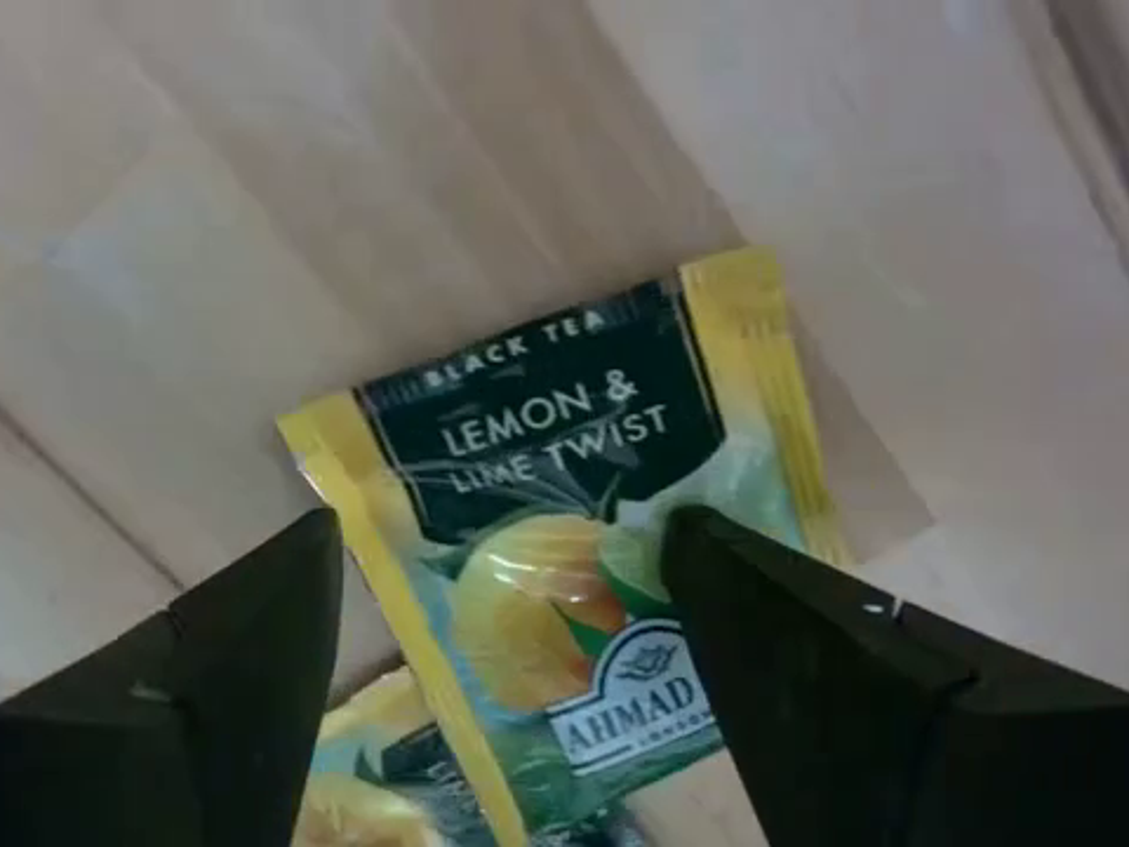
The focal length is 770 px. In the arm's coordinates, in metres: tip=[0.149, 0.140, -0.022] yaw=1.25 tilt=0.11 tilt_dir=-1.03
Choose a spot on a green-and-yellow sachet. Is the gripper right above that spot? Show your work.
Green-and-yellow sachet: at (586, 577)
Going straight down, the gripper lands at: (528, 550)
Error right in the image ≈ 0.008 m
Error up in the image ≈ -0.002 m
Image right, in the arm's axes = (cos(yaw), sin(yaw)) = (cos(1.25), sin(1.25)) = (0.315, 0.949)
Image up, in the arm's axes = (-sin(yaw), cos(yaw)) = (-0.949, 0.315)
Move = error right × image right + error up × image up = 0.008 × (0.315, 0.949) + (-0.002) × (-0.949, 0.315) = (0.004, 0.007) m
New position = tip + move = (0.149, 0.140) + (0.004, 0.007) = (0.153, 0.147) m
Length of the move = √(0.004² + 0.007²) = 0.008 m
Lined up (within 0.02 m)? 0.008 < 0.02, so yes
